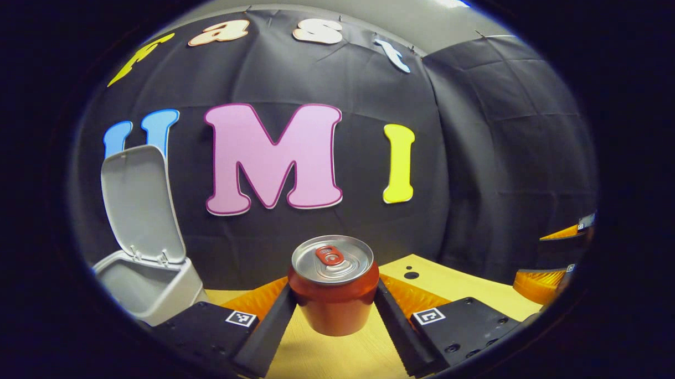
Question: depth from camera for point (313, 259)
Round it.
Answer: 10 cm

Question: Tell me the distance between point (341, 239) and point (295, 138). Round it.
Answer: 36 cm

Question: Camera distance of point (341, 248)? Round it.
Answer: 11 cm

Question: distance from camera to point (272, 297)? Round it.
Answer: 9 cm

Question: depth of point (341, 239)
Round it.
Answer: 12 cm

